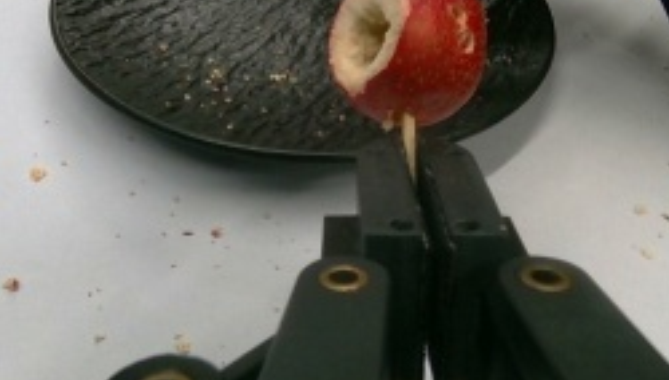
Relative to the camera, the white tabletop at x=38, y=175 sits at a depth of 19.6 centimeters.
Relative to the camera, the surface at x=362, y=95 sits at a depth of 10.3 centimeters.
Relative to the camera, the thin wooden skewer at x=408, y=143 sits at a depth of 10.5 centimeters.
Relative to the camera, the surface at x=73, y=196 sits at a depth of 19.1 centimeters.
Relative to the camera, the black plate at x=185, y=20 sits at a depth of 24.3 centimeters.
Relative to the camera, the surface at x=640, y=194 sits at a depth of 20.9 centimeters.
